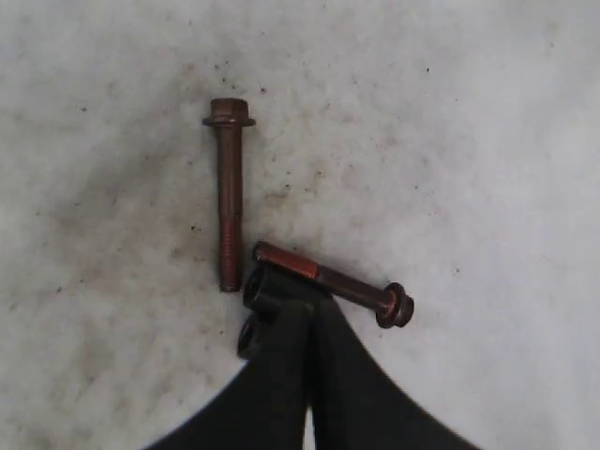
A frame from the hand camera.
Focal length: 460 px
depth of the point at <17, 381> - 15.9 centimeters
the point at <151, 435> camera range - 17.5 centimeters
the point at <467, 177> depth (from camera) - 23.2 centimeters
camera-nearest of the point at <90, 61> and the point at <532, 84> - the point at <90, 61>
camera-nearest of the point at <548, 292> and the point at <412, 428> - the point at <412, 428>
